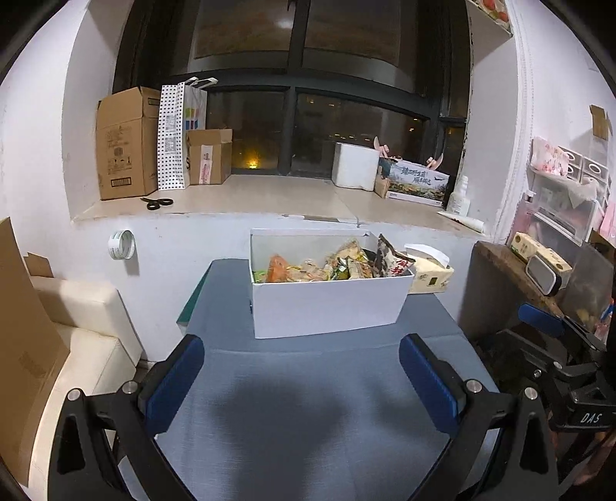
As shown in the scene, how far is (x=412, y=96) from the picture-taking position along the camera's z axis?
827mm

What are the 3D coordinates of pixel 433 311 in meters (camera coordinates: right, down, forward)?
(0.308, 0.107, 0.496)

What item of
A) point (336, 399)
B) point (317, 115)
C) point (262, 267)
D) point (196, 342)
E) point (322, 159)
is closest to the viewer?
point (196, 342)

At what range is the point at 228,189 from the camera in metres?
0.754

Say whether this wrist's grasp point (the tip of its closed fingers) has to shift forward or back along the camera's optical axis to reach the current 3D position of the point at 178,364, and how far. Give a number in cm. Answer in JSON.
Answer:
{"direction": "back", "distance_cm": 4.7}

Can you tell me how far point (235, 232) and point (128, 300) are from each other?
1.586 ft

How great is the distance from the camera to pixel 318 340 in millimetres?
406

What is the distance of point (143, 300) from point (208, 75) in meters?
0.961

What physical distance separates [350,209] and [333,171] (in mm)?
386

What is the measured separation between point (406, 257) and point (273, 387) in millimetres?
298

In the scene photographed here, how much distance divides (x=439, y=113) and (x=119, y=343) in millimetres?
1700

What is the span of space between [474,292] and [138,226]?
3.980 ft

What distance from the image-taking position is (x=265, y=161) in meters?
1.001

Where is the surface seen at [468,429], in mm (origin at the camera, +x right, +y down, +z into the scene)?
(50, 49, 45)

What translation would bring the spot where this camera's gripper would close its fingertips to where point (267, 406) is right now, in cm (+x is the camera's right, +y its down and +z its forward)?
(-4.9, 15.8, 15.6)

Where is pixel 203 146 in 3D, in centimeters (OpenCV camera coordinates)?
(-35.8, -42.8, 71.3)

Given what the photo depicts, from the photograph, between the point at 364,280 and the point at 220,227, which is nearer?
the point at 364,280

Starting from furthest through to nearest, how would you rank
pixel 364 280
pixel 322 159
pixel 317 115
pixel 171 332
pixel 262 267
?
1. pixel 322 159
2. pixel 317 115
3. pixel 171 332
4. pixel 262 267
5. pixel 364 280

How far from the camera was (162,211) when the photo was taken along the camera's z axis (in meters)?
0.534

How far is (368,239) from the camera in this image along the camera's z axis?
55.8 cm

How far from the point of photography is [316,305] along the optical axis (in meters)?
0.375

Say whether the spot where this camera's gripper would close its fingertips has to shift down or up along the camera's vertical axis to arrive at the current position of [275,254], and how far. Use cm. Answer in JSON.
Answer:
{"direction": "up", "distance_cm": 6.3}

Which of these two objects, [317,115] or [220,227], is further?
[317,115]

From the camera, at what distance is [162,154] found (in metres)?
0.651

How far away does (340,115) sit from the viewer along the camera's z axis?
0.910 metres

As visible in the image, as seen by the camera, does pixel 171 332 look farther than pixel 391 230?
Yes

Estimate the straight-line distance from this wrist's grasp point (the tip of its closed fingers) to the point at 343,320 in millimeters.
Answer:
294
